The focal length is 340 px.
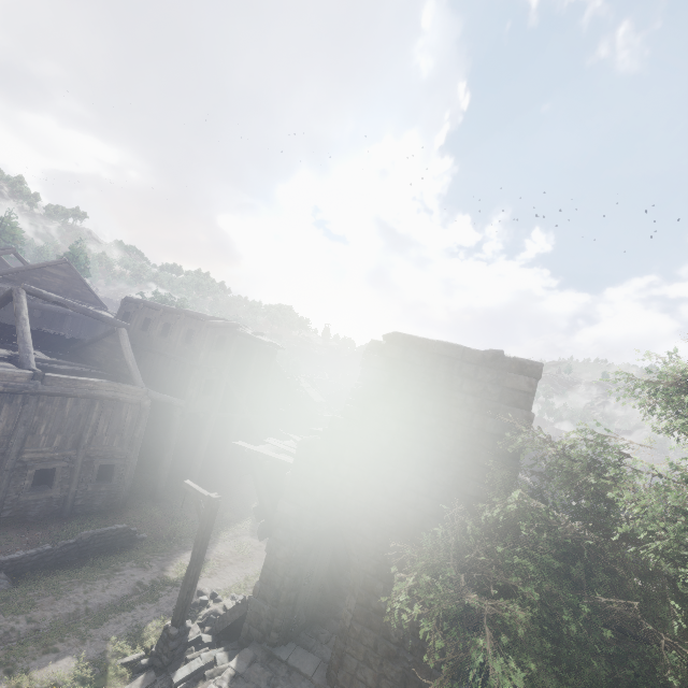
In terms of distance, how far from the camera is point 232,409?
84.6 feet

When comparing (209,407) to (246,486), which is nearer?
(209,407)

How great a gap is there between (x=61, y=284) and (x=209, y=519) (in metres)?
29.6

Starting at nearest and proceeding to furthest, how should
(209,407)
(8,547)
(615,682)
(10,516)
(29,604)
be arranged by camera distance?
(615,682)
(29,604)
(8,547)
(10,516)
(209,407)

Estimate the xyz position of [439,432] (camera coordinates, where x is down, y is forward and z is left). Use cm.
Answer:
(240, 931, -258)

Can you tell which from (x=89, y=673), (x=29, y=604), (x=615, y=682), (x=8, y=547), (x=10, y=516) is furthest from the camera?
(x=10, y=516)

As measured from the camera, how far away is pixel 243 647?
33.2ft

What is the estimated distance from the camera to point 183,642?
947 centimetres

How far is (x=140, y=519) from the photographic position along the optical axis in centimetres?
1650

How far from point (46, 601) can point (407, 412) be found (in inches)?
478

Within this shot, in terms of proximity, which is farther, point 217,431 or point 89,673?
point 217,431

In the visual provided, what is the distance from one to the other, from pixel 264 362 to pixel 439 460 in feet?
71.5

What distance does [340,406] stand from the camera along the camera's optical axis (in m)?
47.7

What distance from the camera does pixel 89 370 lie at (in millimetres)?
17234

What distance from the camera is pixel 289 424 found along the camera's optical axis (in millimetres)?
34094

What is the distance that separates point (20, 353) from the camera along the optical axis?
548 inches

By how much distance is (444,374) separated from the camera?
952 cm

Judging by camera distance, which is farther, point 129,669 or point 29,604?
point 29,604

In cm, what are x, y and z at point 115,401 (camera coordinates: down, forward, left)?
(270, 1616, 1073)

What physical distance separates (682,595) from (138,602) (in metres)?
14.2

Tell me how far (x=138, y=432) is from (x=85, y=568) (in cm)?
621

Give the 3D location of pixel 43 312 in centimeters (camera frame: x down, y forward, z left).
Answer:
(-259, 2809, 2454)

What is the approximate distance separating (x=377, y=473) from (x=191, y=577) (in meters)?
5.88
